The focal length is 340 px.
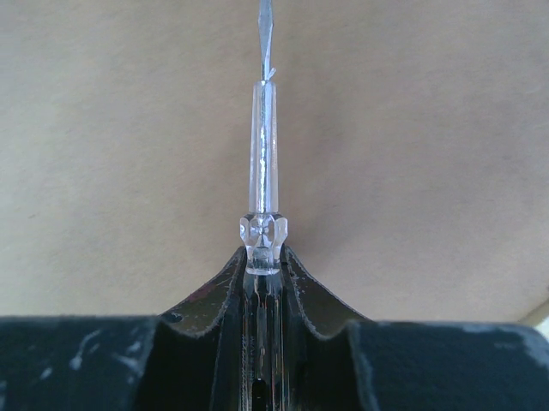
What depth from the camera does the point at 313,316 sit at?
0.077 m

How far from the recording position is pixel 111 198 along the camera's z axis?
143 millimetres

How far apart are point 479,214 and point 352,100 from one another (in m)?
0.085

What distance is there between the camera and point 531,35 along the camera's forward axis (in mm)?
133

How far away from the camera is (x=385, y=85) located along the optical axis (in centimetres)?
13.6

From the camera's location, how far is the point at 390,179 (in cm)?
15.1

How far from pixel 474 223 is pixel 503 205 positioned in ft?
0.051

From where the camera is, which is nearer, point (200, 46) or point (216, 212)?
point (200, 46)

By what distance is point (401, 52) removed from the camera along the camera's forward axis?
0.132 metres

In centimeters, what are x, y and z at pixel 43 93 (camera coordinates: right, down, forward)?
(-8.6, -4.3, 12.4)

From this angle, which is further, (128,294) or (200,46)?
(128,294)

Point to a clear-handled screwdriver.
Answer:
[263, 153]

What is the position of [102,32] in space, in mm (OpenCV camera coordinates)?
(-62, -63, 120)

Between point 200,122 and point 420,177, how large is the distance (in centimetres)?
10.0

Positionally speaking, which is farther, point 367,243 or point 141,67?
point 367,243

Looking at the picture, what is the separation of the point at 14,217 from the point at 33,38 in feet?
0.234

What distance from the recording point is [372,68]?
134mm

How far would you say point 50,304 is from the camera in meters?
0.155
